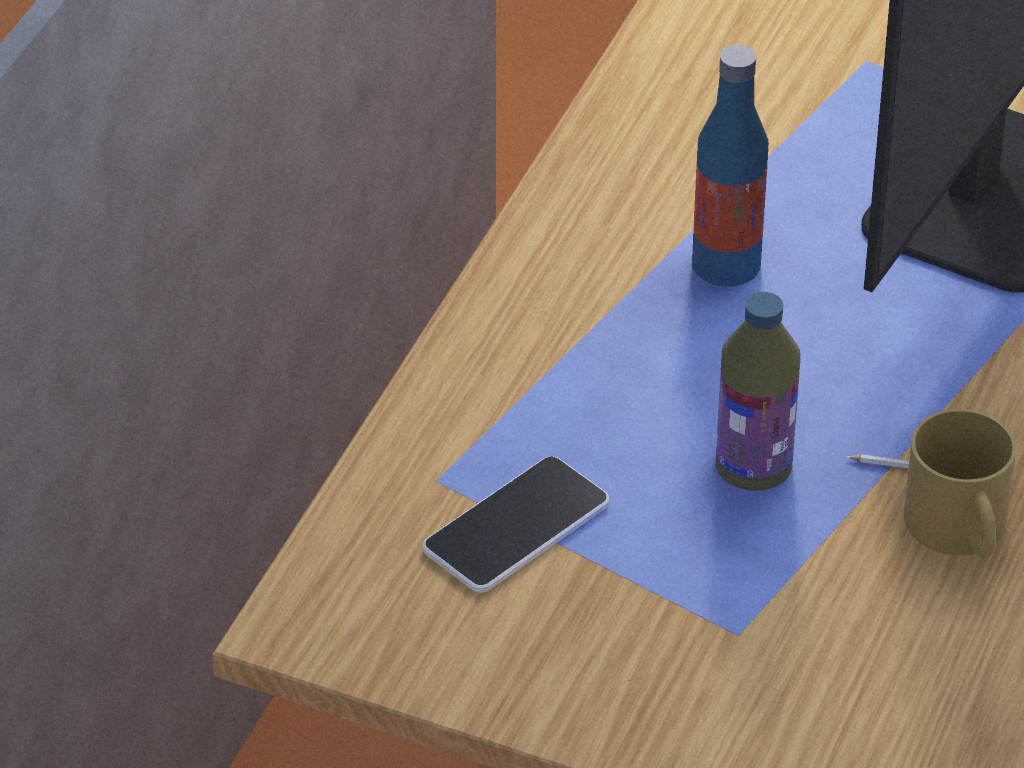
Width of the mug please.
0.08 metres

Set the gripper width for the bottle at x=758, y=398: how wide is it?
0.06 metres

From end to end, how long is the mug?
0.12 metres

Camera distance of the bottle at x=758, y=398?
3.08 metres

